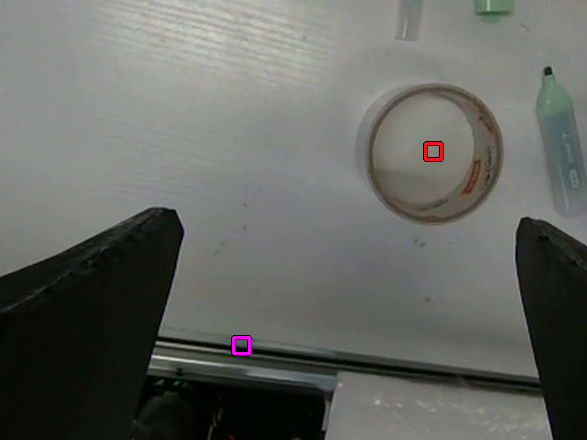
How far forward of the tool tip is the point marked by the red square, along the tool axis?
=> 185 mm
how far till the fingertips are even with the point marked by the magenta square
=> 84 mm
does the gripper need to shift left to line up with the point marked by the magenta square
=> yes
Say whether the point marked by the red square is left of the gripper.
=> no
